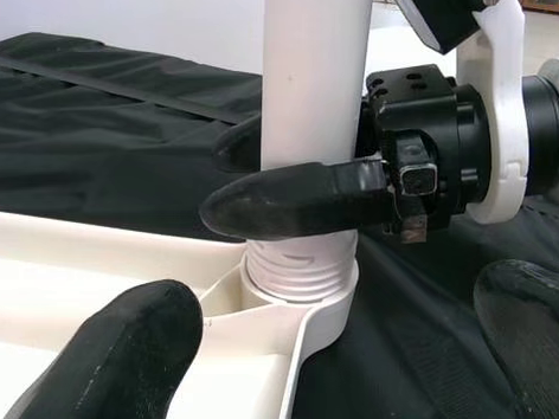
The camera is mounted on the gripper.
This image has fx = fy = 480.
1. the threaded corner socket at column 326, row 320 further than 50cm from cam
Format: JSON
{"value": false}
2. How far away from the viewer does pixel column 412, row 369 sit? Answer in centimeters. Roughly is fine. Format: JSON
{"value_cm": 22}
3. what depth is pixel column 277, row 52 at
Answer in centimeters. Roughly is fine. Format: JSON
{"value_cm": 18}
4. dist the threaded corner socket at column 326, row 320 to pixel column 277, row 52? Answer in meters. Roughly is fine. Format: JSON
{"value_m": 0.11}
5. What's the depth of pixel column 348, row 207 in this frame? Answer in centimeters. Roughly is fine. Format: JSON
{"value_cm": 18}
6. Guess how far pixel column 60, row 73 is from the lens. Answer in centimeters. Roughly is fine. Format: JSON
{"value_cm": 51}
